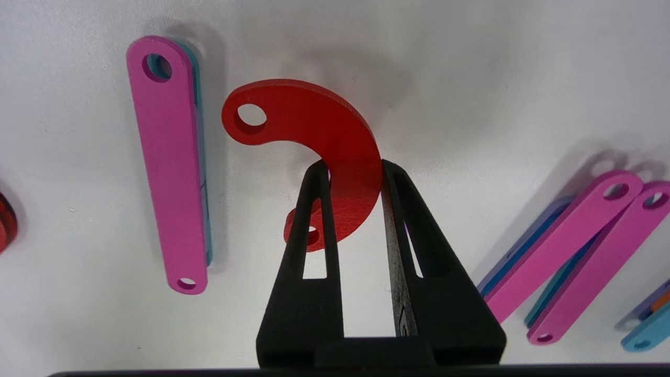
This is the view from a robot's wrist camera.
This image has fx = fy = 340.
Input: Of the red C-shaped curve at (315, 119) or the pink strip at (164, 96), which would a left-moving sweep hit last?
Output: the pink strip
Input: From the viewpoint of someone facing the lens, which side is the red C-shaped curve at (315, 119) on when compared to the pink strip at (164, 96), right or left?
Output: left
